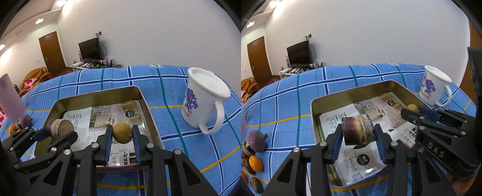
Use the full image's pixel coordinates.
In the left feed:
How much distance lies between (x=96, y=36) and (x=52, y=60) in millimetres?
3118

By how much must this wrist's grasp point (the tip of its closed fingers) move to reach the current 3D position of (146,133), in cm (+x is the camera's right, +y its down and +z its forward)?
(4.3, 1.6, 2.4)

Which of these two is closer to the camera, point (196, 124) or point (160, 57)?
point (196, 124)

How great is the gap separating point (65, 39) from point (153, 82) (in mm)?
3834

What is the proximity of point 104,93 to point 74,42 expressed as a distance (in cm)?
293.8

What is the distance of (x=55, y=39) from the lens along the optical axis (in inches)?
100.31

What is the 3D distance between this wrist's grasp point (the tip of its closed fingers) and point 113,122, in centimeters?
5.5

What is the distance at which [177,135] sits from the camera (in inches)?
5.44

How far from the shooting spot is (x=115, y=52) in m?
1.382

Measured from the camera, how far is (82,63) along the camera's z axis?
6.210ft

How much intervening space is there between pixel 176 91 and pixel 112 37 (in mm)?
1481

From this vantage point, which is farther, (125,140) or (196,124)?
(196,124)

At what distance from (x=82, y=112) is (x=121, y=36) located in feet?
4.476

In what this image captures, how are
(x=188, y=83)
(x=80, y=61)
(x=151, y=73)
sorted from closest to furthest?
1. (x=188, y=83)
2. (x=151, y=73)
3. (x=80, y=61)

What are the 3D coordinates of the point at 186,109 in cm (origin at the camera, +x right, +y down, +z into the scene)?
(12.8, 1.1, 15.2)

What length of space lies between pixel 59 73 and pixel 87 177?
460.6 cm

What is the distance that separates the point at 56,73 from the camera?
332.9 centimetres

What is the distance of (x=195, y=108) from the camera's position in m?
0.123

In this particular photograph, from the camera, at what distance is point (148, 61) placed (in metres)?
1.107

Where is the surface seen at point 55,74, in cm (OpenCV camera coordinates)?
(-307.8, -133.8, 332.2)

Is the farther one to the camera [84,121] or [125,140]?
[84,121]

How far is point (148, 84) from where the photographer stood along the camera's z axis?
0.710 feet

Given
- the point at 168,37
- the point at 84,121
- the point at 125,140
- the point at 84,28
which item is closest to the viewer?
the point at 125,140

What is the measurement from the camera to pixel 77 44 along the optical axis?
1.977 metres

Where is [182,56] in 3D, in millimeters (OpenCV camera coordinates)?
(663, -514, 752)

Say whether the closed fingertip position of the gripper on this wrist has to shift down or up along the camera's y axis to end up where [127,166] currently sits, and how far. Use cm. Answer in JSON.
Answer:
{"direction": "down", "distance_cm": 2.7}

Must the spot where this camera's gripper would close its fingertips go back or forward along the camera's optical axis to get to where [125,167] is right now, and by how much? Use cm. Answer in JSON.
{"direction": "back", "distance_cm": 5.0}
